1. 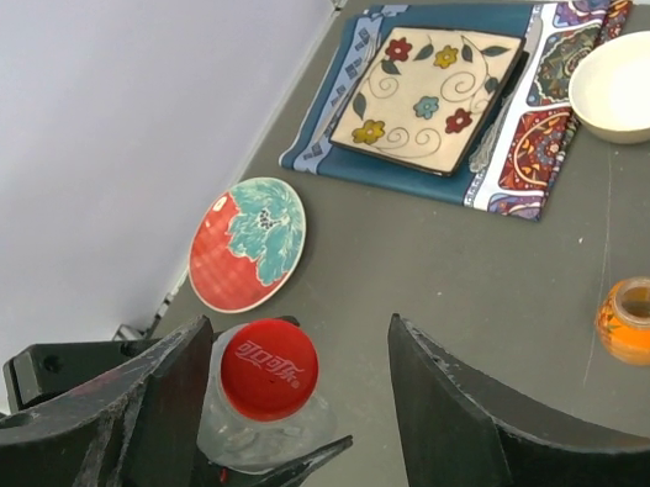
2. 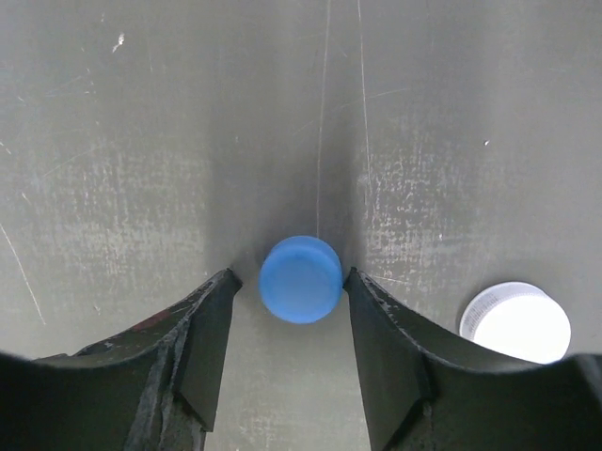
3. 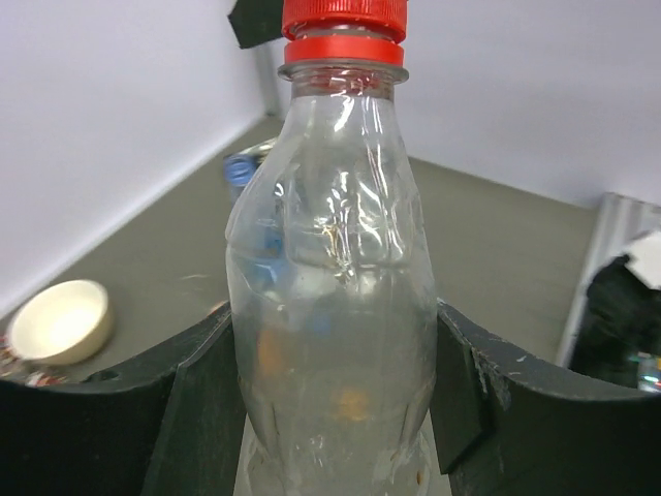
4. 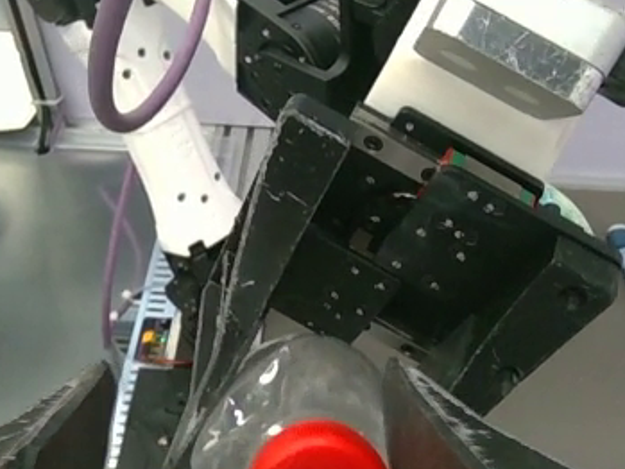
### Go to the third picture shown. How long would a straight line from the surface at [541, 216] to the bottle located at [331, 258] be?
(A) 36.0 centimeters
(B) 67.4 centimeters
(B)

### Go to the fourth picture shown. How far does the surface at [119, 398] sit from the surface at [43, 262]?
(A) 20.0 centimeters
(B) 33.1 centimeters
(A)

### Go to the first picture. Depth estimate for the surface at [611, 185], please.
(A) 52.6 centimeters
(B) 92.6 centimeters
(A)

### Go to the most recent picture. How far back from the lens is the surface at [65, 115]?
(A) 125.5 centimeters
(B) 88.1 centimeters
(B)

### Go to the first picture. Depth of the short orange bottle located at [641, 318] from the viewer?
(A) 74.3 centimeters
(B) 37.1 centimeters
(B)

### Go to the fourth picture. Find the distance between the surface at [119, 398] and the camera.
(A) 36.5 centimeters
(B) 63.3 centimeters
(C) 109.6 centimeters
(B)

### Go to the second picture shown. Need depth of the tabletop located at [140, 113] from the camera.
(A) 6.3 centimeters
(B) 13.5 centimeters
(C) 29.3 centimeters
(B)

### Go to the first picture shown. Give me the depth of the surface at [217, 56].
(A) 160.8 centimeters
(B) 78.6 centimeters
(B)

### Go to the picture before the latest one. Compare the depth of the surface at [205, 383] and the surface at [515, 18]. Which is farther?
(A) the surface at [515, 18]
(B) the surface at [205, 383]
(A)

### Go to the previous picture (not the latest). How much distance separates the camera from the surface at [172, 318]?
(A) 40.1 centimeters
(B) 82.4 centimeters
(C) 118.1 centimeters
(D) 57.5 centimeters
(D)

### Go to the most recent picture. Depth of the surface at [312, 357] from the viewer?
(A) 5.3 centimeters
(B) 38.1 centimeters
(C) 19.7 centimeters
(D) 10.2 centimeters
(C)

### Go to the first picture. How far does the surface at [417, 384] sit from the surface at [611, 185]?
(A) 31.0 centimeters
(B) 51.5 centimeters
(B)

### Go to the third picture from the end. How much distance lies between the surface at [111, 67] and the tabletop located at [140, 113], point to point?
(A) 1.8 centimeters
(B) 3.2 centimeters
(A)

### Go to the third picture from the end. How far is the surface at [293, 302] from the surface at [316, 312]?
1.0 centimeters.

